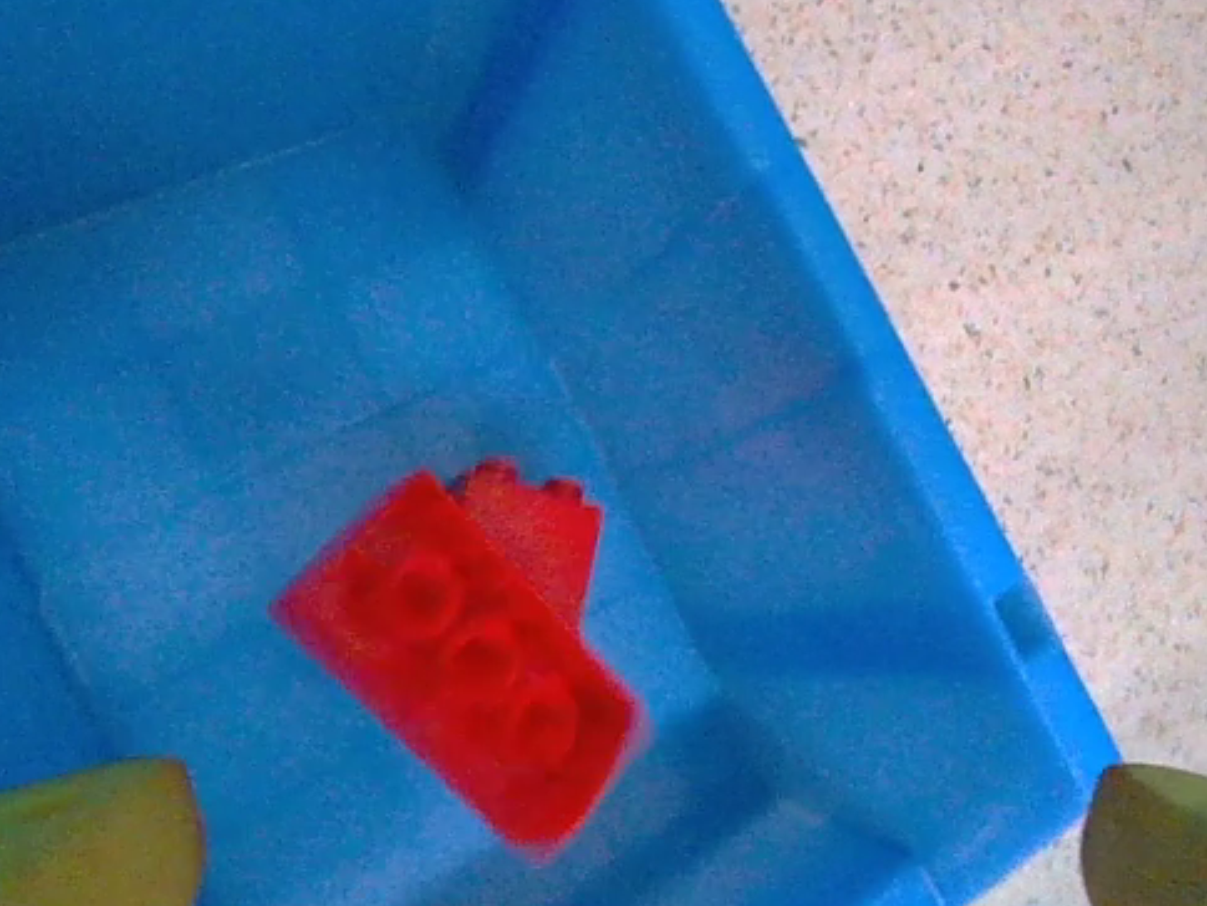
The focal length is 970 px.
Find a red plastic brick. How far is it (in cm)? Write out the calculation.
Position in the image: (411, 608)
Opposite edges: (403, 738), (542, 599)
Size in the image = √((542 - 403)² + (738 - 599)²) = 197 px
Physical size ≈ 3.4 cm
Depth = focal length · physical size / size in the image = 970 · 3.4 / 197 = 16.7 cm
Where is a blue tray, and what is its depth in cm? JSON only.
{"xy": [262, 192], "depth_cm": 22.9}
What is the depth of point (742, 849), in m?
0.237
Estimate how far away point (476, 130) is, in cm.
22.9
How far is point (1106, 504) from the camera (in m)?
0.313
